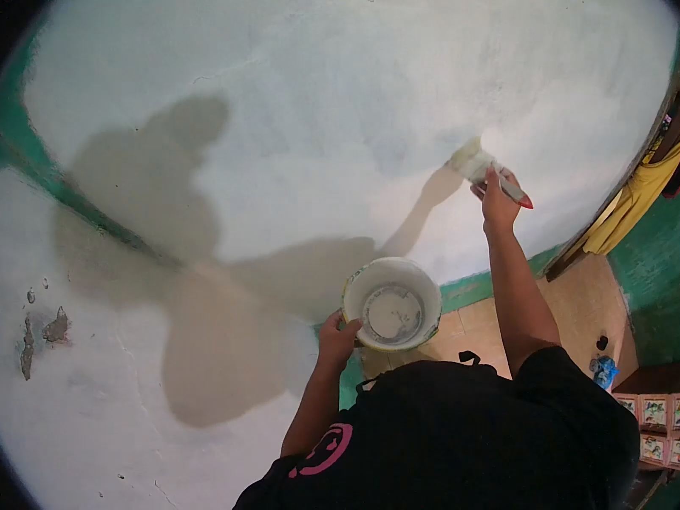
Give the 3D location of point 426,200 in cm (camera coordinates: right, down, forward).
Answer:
(19.7, -12.6, 57.0)

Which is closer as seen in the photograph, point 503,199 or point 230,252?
point 503,199

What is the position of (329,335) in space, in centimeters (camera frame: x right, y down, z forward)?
(-2.0, 14.2, 44.7)

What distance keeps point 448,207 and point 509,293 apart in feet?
1.058

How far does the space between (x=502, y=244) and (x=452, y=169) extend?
0.643 ft

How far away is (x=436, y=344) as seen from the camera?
190.4 centimetres

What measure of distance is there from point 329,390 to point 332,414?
0.053m

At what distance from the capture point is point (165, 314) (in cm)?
48.6

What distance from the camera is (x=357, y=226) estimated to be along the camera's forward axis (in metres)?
0.607

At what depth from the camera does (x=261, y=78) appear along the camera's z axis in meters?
0.255

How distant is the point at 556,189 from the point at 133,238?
1.241m

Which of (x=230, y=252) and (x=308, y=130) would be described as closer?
(x=308, y=130)

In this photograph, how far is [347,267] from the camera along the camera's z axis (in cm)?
75.2

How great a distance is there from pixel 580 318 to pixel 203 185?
2.755 meters

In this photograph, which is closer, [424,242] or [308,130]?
[308,130]

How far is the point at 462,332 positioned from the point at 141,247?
2.031 metres

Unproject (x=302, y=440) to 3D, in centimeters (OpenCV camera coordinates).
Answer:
(-7.3, 33.0, 37.9)

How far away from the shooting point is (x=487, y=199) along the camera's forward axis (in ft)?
1.239

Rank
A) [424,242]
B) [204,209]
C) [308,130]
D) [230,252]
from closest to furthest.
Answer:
[308,130] → [204,209] → [230,252] → [424,242]

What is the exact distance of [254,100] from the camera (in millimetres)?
281

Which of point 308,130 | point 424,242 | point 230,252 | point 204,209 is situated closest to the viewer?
point 308,130

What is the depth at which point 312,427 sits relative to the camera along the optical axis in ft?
1.291

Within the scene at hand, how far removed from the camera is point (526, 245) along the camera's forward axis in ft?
3.749
